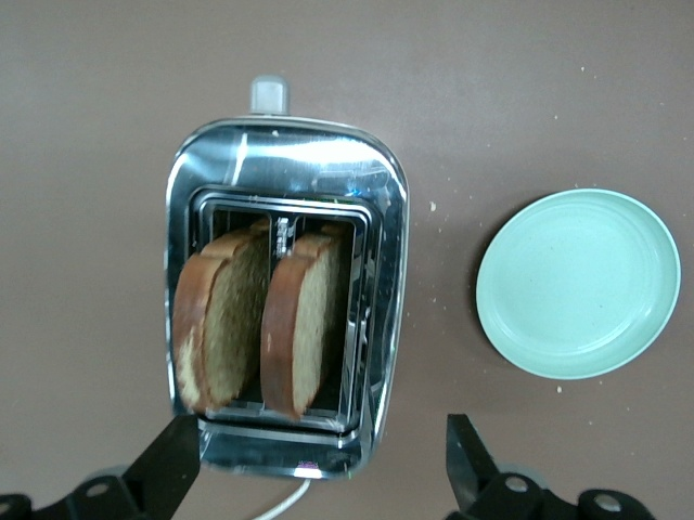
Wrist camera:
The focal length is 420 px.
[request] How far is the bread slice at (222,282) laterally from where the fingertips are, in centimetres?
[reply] 6.3 left
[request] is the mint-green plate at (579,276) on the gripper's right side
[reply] yes
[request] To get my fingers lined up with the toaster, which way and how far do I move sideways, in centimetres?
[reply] 1.8 left
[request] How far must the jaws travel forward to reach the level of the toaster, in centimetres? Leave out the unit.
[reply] 9.1
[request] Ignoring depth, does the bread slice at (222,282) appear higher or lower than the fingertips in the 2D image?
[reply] higher
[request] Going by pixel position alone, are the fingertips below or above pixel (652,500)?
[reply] above
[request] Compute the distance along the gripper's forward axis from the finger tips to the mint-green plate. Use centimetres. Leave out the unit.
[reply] 27.1
